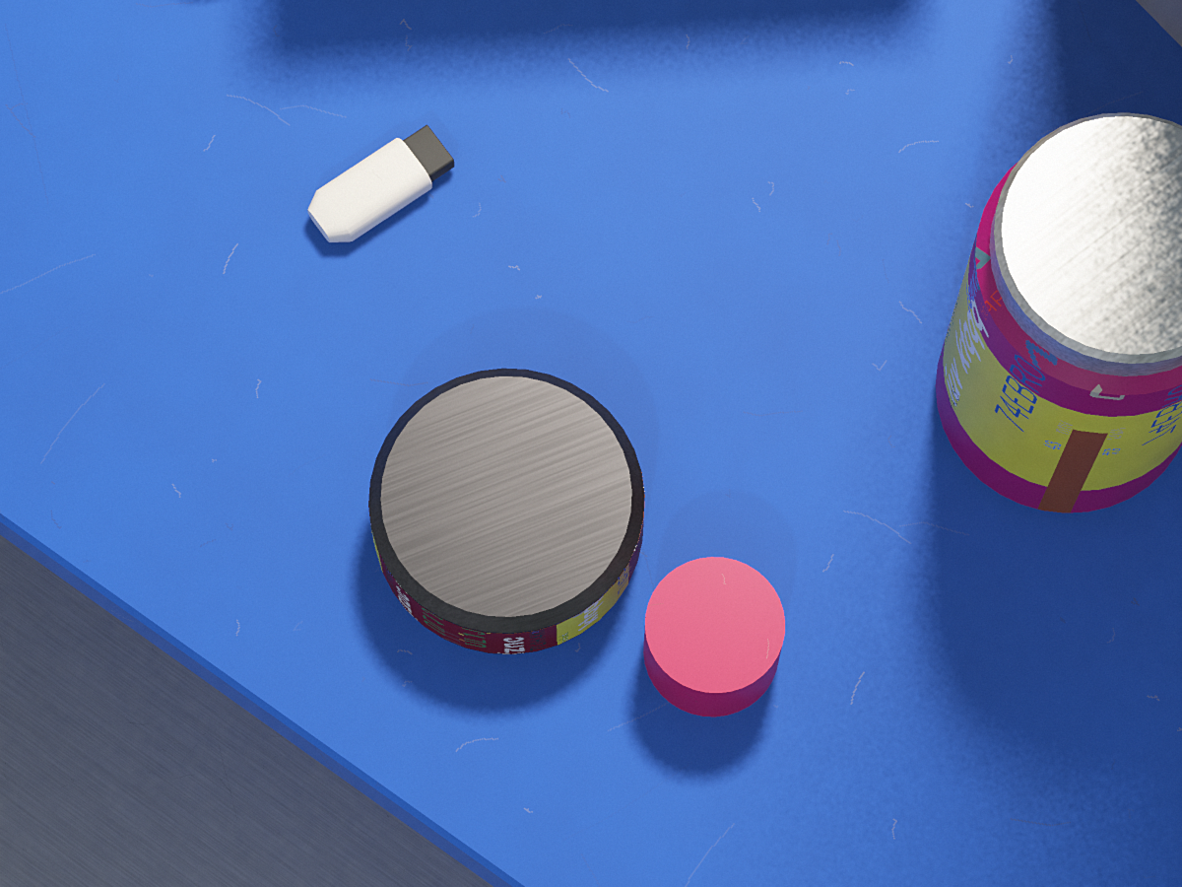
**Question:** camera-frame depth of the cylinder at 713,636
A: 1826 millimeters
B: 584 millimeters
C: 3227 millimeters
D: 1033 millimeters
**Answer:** D

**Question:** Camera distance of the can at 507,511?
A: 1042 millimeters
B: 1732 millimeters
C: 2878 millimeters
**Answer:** A

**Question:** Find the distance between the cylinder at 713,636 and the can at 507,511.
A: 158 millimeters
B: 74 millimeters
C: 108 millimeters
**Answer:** B

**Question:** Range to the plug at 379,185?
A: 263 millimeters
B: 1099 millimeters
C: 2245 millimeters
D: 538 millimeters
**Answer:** B

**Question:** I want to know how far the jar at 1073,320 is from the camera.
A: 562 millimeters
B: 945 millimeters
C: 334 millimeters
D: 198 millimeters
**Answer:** B

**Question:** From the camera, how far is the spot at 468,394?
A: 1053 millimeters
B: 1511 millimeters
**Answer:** A

